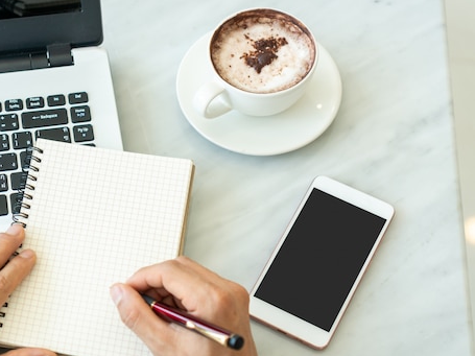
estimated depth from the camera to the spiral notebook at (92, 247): 87.3 cm
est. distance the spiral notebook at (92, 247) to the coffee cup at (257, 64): 21.4 cm
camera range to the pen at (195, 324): 80.1 cm
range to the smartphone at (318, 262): 89.6 cm
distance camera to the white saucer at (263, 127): 93.0 cm
